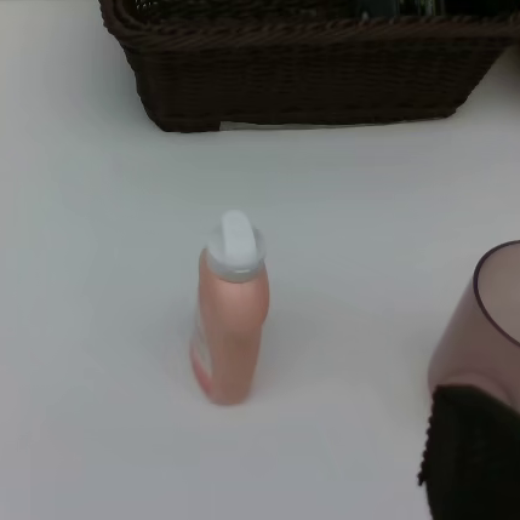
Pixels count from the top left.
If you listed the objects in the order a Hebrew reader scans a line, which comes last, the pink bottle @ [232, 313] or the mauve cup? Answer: The pink bottle
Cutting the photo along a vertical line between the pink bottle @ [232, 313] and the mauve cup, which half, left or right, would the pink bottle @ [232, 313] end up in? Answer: Left
